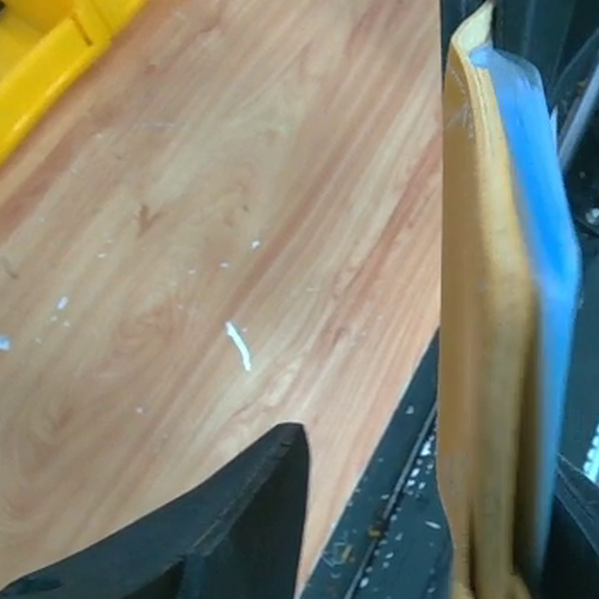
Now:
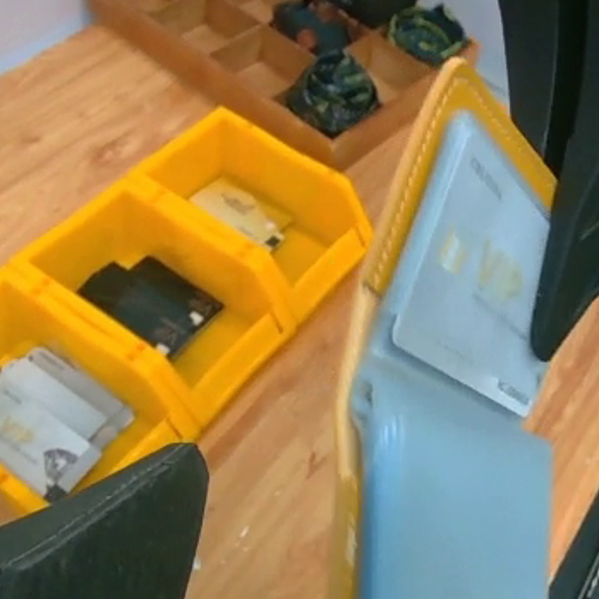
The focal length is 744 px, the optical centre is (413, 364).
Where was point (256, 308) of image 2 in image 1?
[51, 9]
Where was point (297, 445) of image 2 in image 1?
[124, 196]
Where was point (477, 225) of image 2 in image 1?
out of view
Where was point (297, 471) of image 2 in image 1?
[126, 228]
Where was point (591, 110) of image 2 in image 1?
out of view
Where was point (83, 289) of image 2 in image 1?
out of view
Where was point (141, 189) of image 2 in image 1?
out of view
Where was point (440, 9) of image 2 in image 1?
out of view
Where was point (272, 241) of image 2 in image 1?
out of view
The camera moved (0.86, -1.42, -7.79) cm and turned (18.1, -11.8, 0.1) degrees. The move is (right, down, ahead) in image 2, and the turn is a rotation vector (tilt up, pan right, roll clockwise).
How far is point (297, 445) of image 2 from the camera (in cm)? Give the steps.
Match in image 1: (124, 196)
Lens distortion: small
Corrected for the turn = (124, 196) rotated by (-18.1, 11.8, -0.1) degrees = (294, 438)
Shift in y = 438 - 445 = -7 px, too small to triangulate
Depth by eye: about 58.6 cm
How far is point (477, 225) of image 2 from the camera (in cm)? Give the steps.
Match in image 1: out of view, so can't triangulate
Depth by eye: about 18.4 cm
